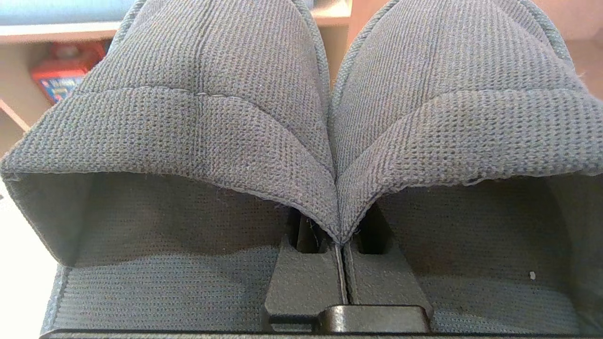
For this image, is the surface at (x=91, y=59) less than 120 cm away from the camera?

yes

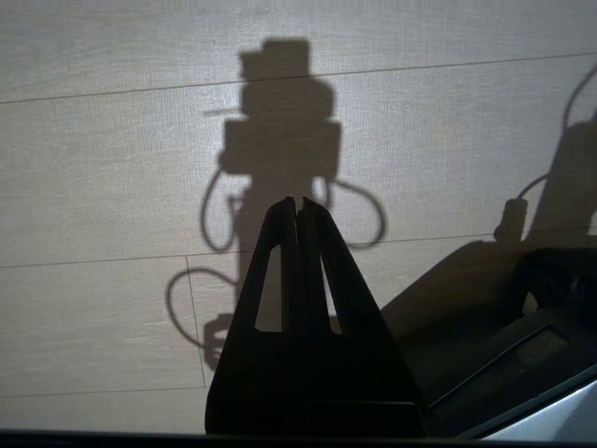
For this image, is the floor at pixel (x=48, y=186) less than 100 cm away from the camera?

yes

